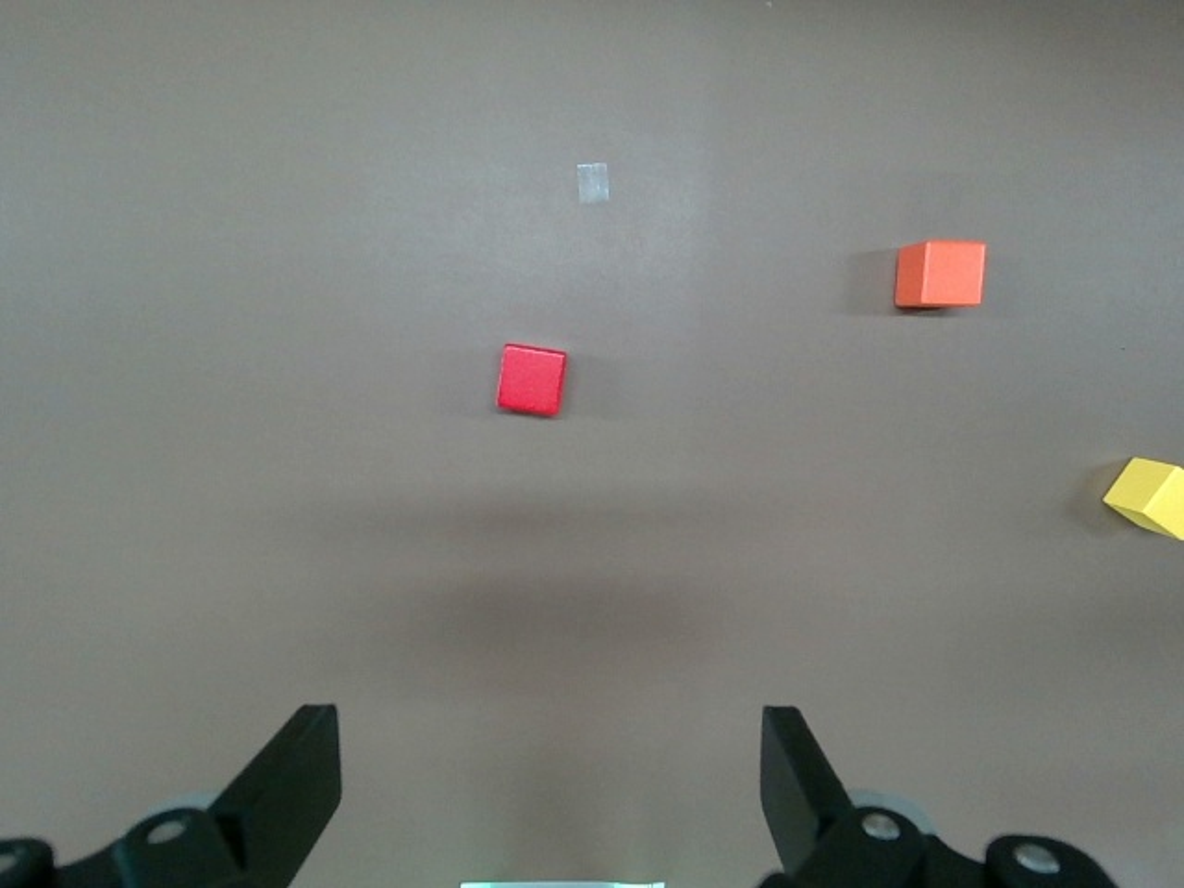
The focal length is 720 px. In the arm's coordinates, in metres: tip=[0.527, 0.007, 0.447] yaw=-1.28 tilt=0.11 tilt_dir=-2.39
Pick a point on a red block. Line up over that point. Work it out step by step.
Red block: at (531, 370)
Where the gripper would land: (559, 427)
Gap right in the picture ~ -0.020 m
Gap up in the picture ~ 0.052 m
Picture right, in the arm's axes = (cos(yaw), sin(yaw)) = (cos(-1.28), sin(-1.28)) = (0.287, -0.958)
Picture up, in the arm's axes = (-sin(yaw), cos(yaw)) = (0.958, 0.287)
Move = gap right * picture right + gap up * picture up = -0.020 * (0.287, -0.958) + 0.052 * (0.958, 0.287) = (0.044, 0.034) m
New position = tip + move = (0.527, 0.007) + (0.044, 0.034) = (0.571, 0.041) m
Length of the move = sqrt(0.044**2 + 0.034**2) = 0.056 m
Already lined up (within 0.02 m)? 0.056 >= 0.02, so no
